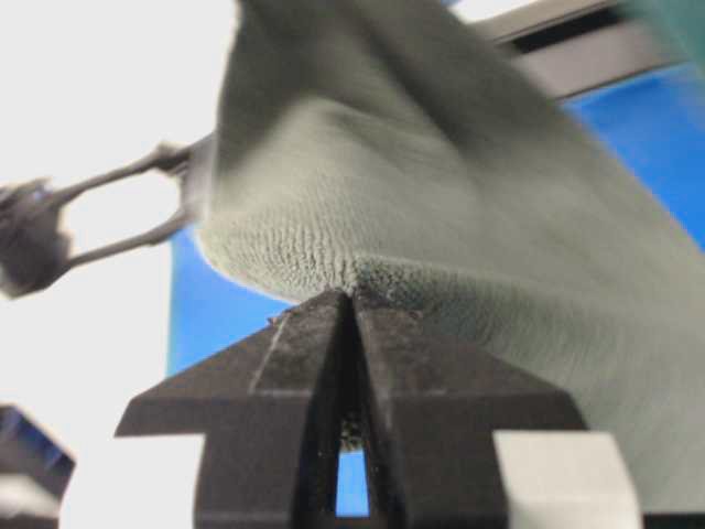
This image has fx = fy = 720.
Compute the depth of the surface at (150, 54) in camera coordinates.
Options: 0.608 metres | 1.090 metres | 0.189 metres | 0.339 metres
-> 1.090 metres
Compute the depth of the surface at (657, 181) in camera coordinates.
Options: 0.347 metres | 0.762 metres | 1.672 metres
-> 0.762 metres
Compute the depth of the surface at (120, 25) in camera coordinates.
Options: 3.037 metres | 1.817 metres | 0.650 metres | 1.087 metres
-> 1.087 metres
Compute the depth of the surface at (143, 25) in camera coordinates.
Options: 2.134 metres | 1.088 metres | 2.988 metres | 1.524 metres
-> 1.088 metres
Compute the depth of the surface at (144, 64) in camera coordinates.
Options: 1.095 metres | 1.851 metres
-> 1.095 metres
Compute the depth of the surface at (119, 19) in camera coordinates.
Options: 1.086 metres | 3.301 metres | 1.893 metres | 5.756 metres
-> 1.086 metres
